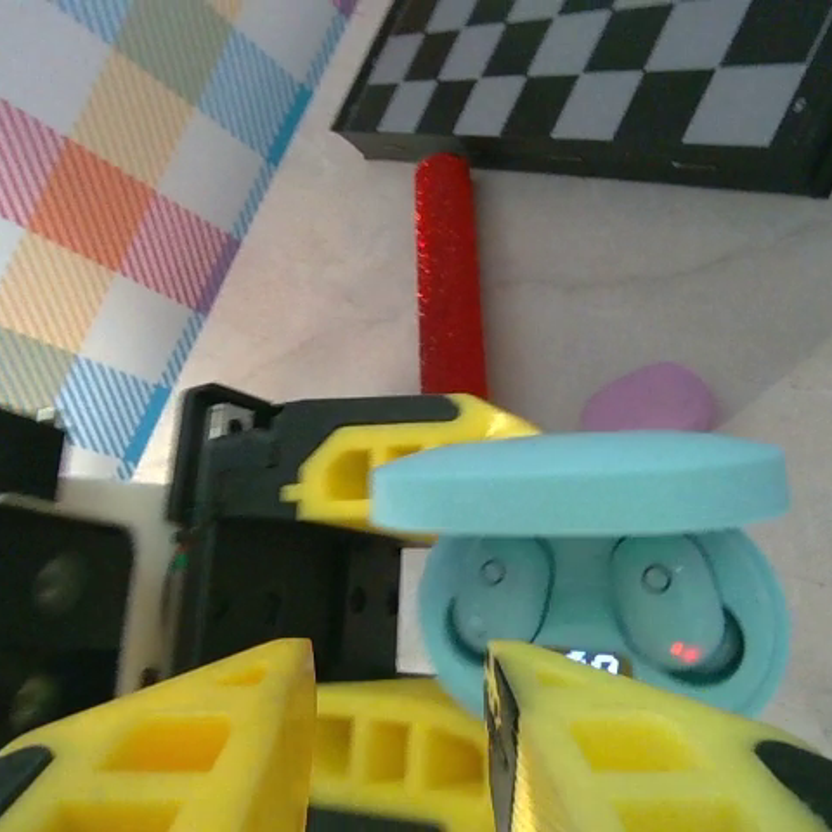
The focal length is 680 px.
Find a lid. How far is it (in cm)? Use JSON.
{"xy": [630, 481], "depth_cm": 8.0}
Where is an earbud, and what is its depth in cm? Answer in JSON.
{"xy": [671, 616], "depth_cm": 10.1}
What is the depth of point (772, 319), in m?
0.312
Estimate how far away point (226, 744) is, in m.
0.064
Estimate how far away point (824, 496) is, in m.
0.278
